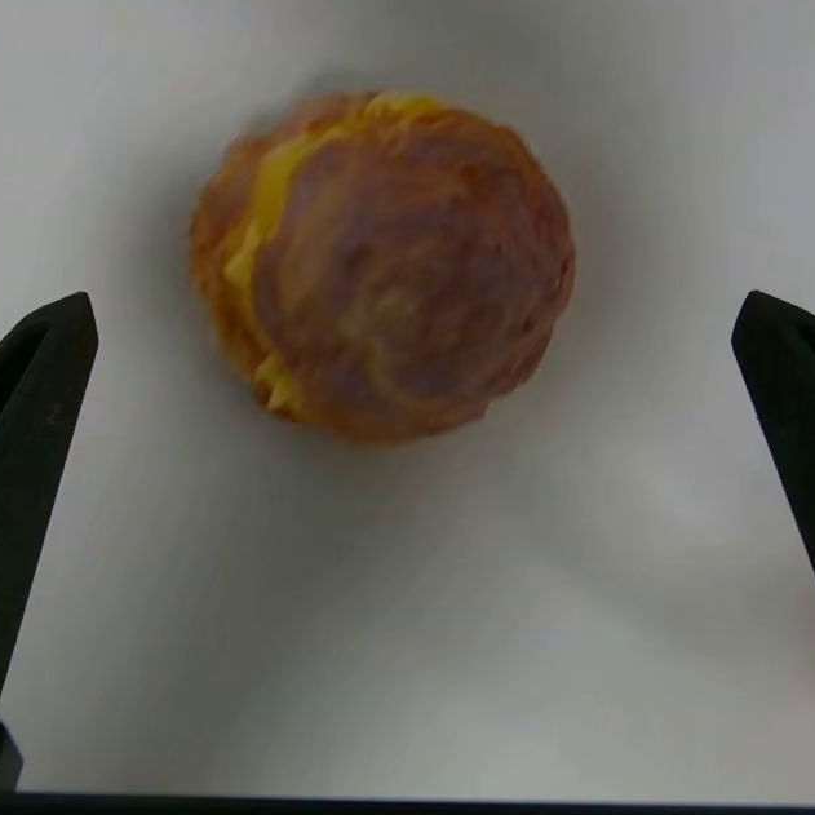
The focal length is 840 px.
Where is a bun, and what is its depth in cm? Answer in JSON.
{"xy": [385, 268], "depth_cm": 14.5}
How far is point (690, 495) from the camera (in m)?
0.21
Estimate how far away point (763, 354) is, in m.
0.11
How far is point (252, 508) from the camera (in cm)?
20.8
